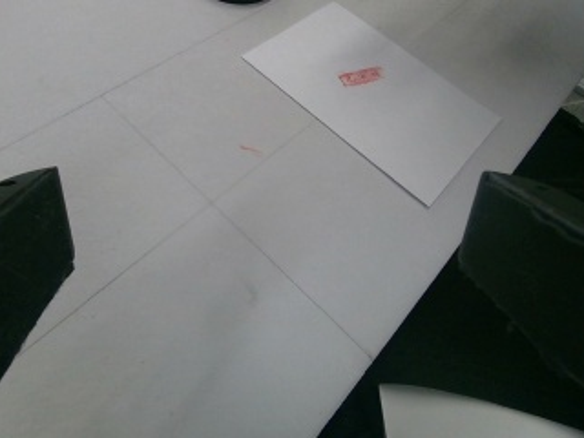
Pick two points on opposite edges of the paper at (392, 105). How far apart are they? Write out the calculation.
Physical size ≈ 14.9 cm
Edge pixels: (292, 25), (465, 163)
Size in the image = √((465 − 292)² + (163 − 25)²) = 221 px
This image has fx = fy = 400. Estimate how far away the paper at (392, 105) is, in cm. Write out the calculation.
Depth = focal length × physical size ÷ size in the image = 400 × 14.9 ÷ 221 = 27.0 cm
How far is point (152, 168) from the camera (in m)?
0.21
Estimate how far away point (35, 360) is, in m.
0.16
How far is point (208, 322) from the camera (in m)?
0.17
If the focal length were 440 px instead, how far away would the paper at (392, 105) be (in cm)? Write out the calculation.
Depth = focal length × physical size ÷ size in the image = 440 × 14.9 ÷ 221 = 29.7 cm
